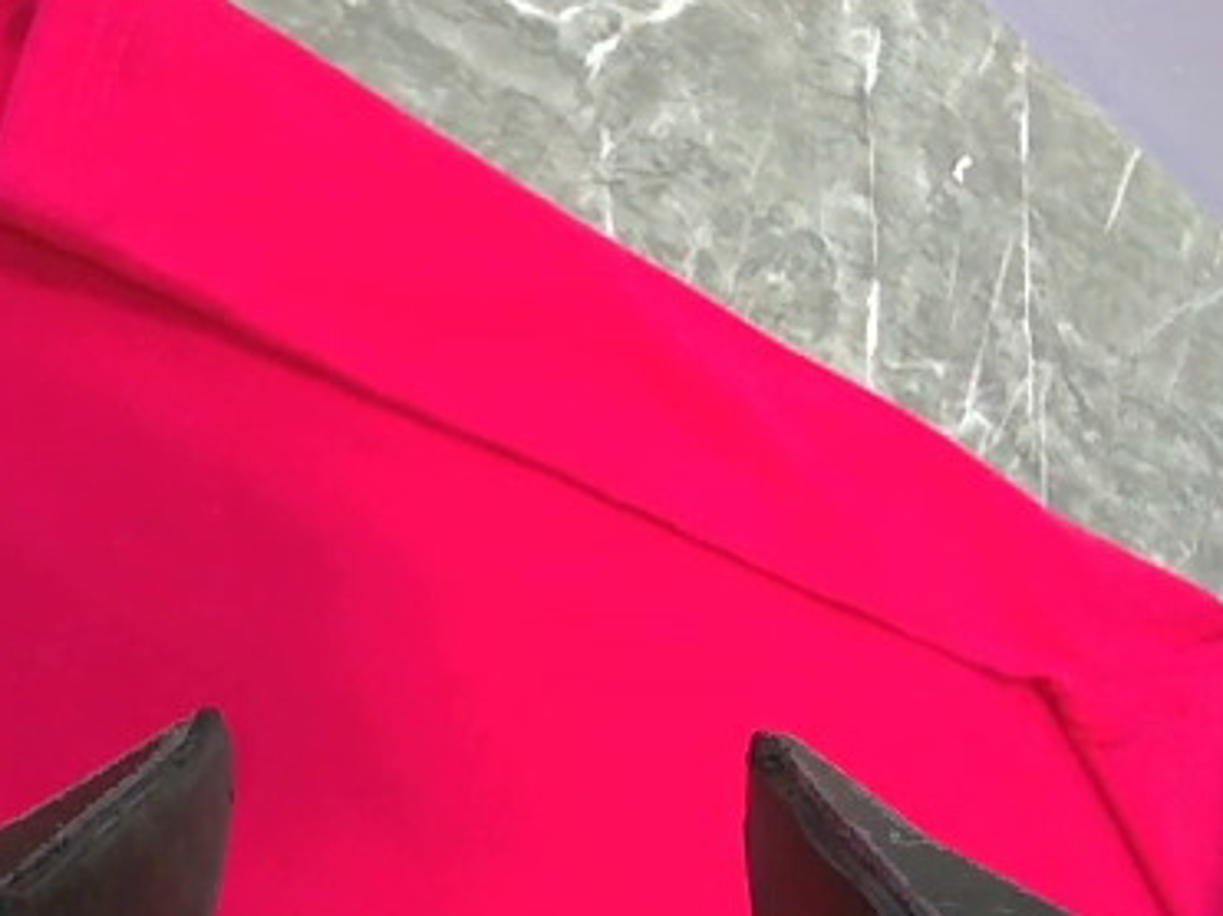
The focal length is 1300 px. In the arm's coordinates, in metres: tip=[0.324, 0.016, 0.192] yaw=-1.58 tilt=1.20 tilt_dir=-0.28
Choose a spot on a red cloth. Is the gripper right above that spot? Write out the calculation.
Red cloth: at (252, 410)
Where the gripper would land: (61, 824)
Offset right in the picture ≈ 0.035 m
Offset up in the picture ≈ 0.106 m
Picture right, in the arm's axes = (cos(yaw), sin(yaw)) = (cos(-1.58), sin(-1.58)) = (-0.009, -1.000)
Picture up, in the arm's axes = (-sin(yaw), cos(yaw)) = (1.000, -0.009)
Move = offset right × picture right + offset up × picture up = 0.035 × (-0.009, -1.000) + 0.106 × (1.000, -0.009) = (0.106, -0.036) m
Target = tip + move = (0.324, 0.016) + (0.106, -0.036) = (0.430, -0.020) m
Length of the move = √(0.106² + (-0.036)²) = 0.112 m
Lined up (within 0.02 m)? 0.112 ≥ 0.02, so no
